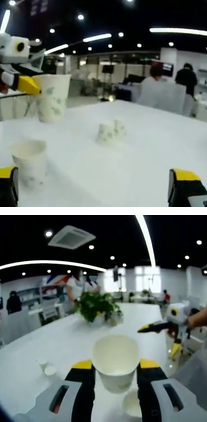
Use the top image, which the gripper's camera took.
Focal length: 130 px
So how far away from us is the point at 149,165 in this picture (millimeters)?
341

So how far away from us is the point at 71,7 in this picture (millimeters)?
2679

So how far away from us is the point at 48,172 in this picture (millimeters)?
274

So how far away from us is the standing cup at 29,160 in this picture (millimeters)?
189

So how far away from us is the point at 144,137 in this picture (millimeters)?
533

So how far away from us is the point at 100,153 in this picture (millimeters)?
393

